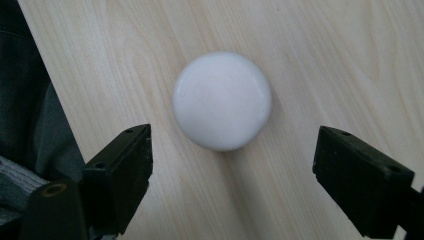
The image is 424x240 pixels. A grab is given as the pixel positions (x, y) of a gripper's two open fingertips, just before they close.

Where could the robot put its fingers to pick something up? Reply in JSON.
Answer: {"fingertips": [[166, 81], [275, 122]]}

